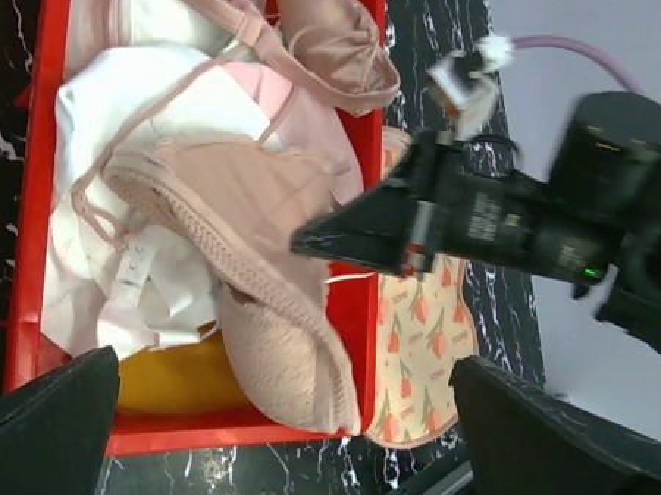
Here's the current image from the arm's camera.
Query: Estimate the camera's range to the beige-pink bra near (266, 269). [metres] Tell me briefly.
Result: Close to 0.339 m.
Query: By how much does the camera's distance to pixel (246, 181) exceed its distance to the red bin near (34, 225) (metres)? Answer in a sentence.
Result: It's 0.068 m farther away.
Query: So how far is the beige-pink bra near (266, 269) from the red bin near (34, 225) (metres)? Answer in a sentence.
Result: I get 0.131 m.
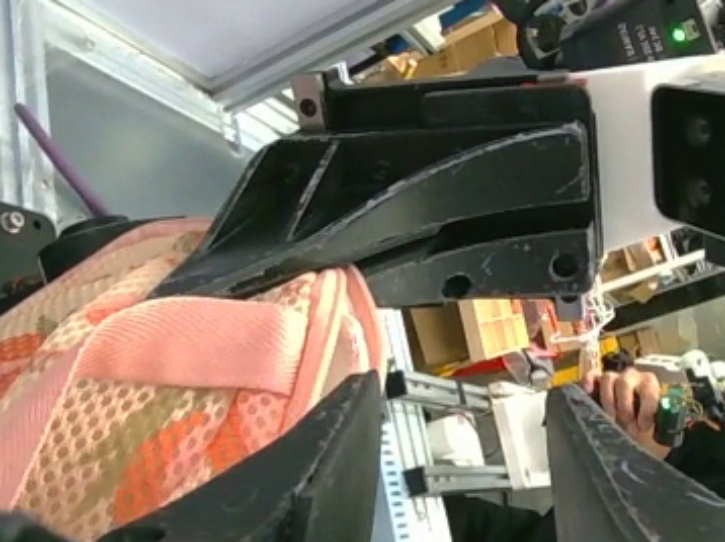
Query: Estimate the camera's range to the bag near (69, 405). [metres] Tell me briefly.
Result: Close to 0.173 m.
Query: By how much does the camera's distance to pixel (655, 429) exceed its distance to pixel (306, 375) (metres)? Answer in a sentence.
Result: It's 0.878 m farther away.
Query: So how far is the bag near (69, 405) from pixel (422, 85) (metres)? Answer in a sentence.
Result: I get 0.137 m.
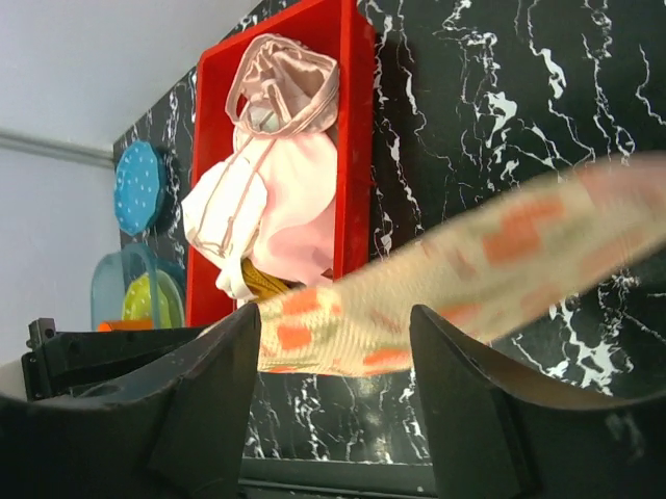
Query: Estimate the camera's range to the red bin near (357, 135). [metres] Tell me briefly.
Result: Close to 0.467 m.
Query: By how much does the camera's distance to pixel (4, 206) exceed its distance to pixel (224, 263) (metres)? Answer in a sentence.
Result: It's 0.241 m farther away.
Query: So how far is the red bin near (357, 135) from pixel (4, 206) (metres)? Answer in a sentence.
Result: I get 0.788 m.
